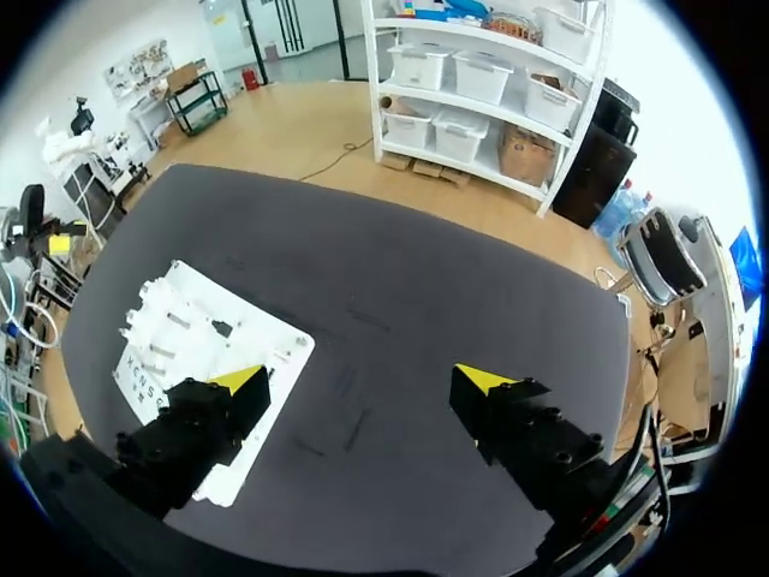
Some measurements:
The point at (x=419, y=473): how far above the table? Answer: The point at (x=419, y=473) is 0.0 centimetres above the table.
